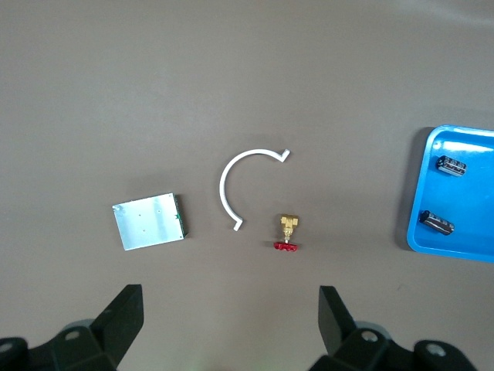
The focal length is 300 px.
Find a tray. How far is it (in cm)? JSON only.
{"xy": [461, 200], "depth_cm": 62.7}
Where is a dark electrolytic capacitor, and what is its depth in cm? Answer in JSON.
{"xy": [429, 219], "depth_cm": 60.6}
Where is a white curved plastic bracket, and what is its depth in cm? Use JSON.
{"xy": [272, 154], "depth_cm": 61.0}
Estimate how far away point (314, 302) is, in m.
0.668
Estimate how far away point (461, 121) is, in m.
0.611
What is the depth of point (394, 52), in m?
0.597
